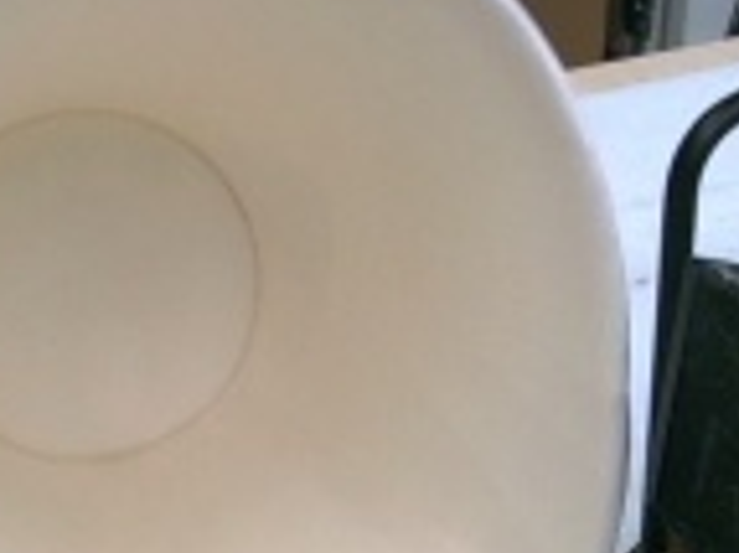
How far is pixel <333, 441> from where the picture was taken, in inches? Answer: 6 inches
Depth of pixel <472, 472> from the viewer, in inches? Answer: 5 inches
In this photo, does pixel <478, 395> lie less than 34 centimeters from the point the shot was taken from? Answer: Yes
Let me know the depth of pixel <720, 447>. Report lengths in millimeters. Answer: 109 millimeters
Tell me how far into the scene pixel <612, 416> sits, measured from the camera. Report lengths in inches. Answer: 5 inches
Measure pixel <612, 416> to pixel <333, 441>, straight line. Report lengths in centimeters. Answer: 5 centimeters
